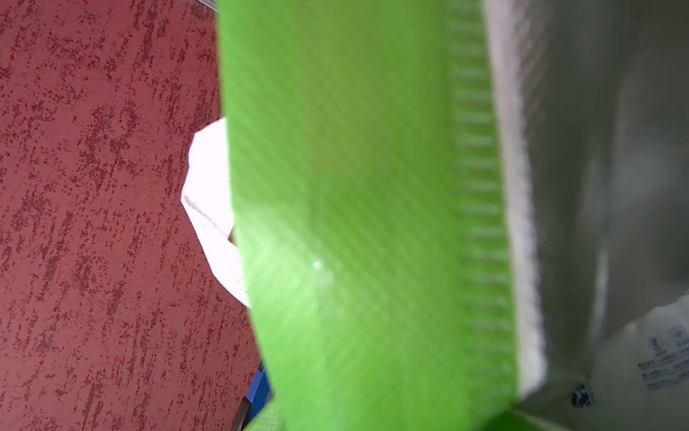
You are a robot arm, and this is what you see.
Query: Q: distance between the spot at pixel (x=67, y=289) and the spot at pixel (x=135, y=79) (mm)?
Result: 311mm
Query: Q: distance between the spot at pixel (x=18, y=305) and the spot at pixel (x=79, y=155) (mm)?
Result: 203mm
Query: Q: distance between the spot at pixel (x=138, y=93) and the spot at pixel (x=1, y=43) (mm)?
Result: 157mm
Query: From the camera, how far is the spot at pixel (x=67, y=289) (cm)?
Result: 51.3cm
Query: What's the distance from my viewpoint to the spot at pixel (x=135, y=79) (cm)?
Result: 60.6cm
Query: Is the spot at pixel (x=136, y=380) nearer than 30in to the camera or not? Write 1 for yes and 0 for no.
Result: 1
